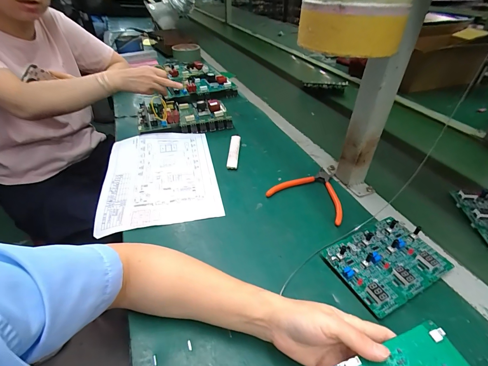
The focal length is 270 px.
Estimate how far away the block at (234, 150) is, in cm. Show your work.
Endpoints: (235, 135), (231, 169)
Actual span ~ 7.6 cm
Span in pixels = sqrt((235 - 231)**2 + (169 - 135)**2) = 34 px
Distance = focal length * actual span / span in pixels = 270 * 7.6 / 34 = 60.4 cm
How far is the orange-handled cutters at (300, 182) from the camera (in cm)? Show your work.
Endpoints: (265, 192), (341, 224)
Actual span ~ 15.1 cm
Span in pixels = sqrt((341 - 265)**2 + (224 - 192)**2) = 82 px
Distance = focal length * actual span / span in pixels = 270 * 15.1 / 82 = 49.7 cm
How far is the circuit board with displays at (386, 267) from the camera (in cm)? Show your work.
Endpoints: (358, 231), (416, 295)
Actual span ~ 12.0 cm
Span in pixels = sqrt((416 - 358)**2 + (295 - 231)**2) = 86 px
Distance = focal length * actual span / span in pixels = 270 * 12.0 / 86 = 37.7 cm
